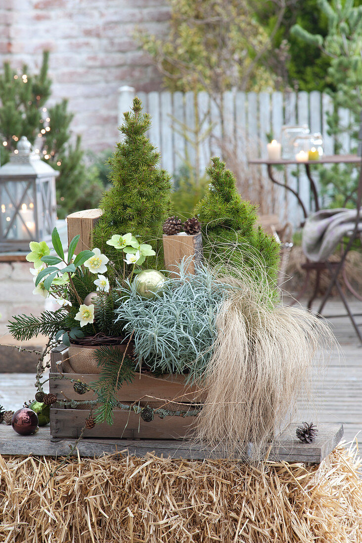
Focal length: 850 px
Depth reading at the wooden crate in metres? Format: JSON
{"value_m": 2.02}
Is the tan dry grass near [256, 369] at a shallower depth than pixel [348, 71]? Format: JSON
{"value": true}
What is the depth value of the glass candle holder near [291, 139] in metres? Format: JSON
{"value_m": 4.00}
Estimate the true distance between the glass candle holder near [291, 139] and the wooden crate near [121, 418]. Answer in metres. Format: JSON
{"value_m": 2.31}
